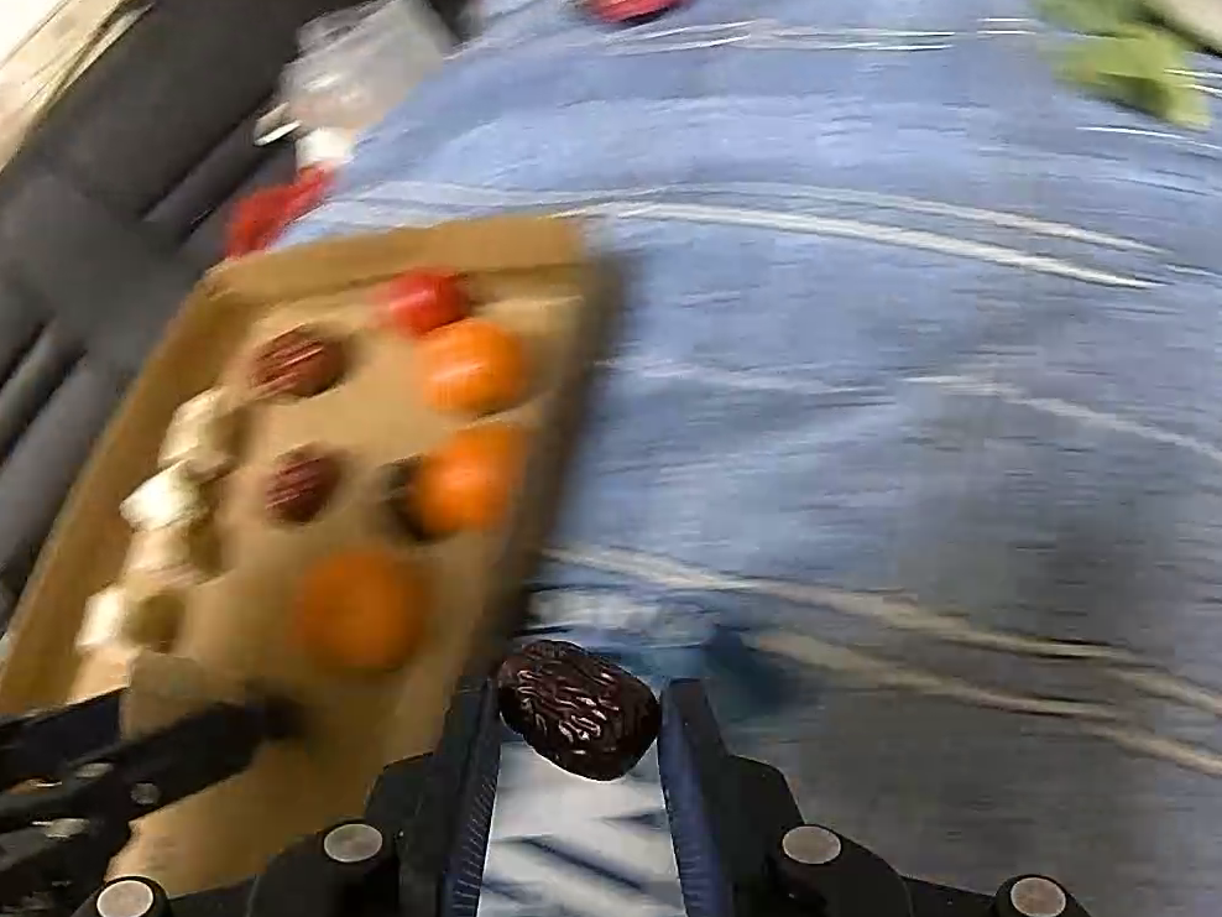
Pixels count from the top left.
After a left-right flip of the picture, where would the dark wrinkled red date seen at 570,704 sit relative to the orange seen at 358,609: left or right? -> left
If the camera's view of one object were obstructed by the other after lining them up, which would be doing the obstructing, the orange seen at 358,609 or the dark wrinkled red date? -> the dark wrinkled red date
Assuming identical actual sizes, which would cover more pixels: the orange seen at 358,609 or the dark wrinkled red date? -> the dark wrinkled red date
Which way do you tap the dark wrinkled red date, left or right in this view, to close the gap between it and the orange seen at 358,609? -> left
